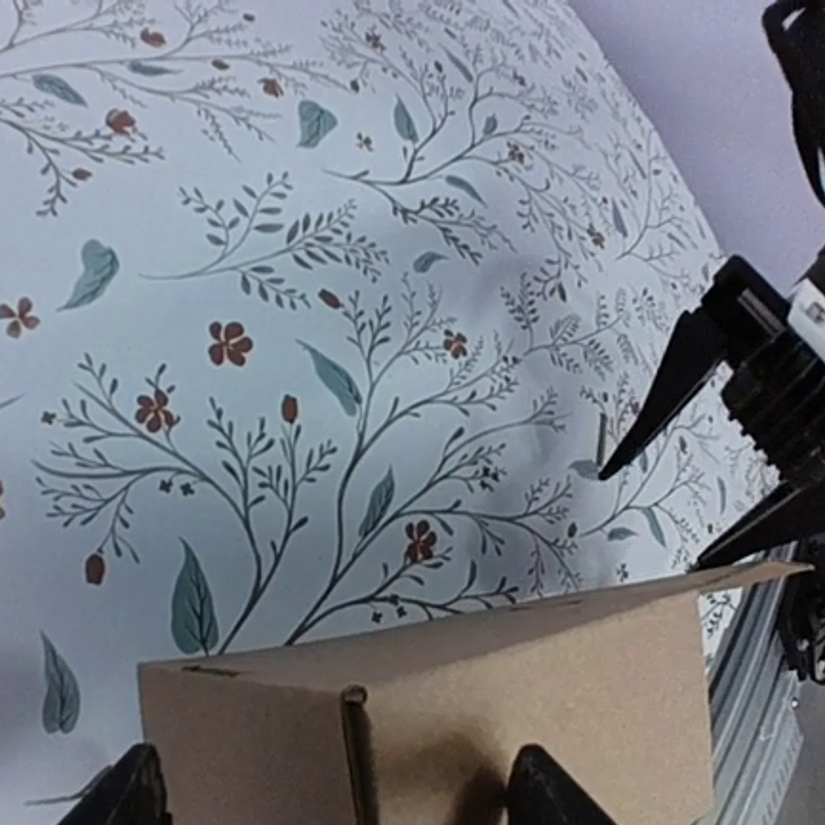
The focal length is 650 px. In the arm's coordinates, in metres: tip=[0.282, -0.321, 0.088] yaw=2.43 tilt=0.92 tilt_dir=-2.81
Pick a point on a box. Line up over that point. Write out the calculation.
Box: pixel (334, 770)
Where the gripper would land: (337, 783)
Gap right in the picture ≈ -0.006 m
Gap up in the picture ≈ 0.004 m
Picture right, in the arm's axes = (cos(yaw), sin(yaw)) = (cos(2.43), sin(2.43)) = (-0.757, 0.653)
Picture up, in the arm's axes = (-sin(yaw), cos(yaw)) = (-0.653, -0.757)
Move = gap right × picture right + gap up × picture up = -0.006 × (-0.757, 0.653) + 0.004 × (-0.653, -0.757) = (0.002, -0.007) m
Target = tip + move = (0.282, -0.321) + (0.002, -0.007) = (0.284, -0.328) m
Length of the move = √(0.002² + (-0.007)²) = 0.007 m
Lined up already (within 0.02 m)? 0.007 < 0.02, so yes
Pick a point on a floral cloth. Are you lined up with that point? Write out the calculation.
Floral cloth: pixel (170, 328)
Where the gripper would land: (337, 783)
Gap right in the picture ≈ -0.005 m
Gap up in the picture ≈ 0.120 m
Picture right, in the arm's axes = (cos(yaw), sin(yaw)) = (cos(2.43), sin(2.43)) = (-0.757, 0.653)
Picture up, in the arm's axes = (-sin(yaw), cos(yaw)) = (-0.653, -0.757)
Move = gap right × picture right + gap up × picture up = -0.005 × (-0.757, 0.653) + 0.120 × (-0.653, -0.757) = (-0.075, -0.094) m
Target = tip + move = (0.282, -0.321) + (-0.075, -0.094) = (0.207, -0.415) m
Length of the move = √((-0.075)² + (-0.094)²) = 0.120 m
Lined up (within 0.02 m)? 0.120 ≥ 0.02, so no
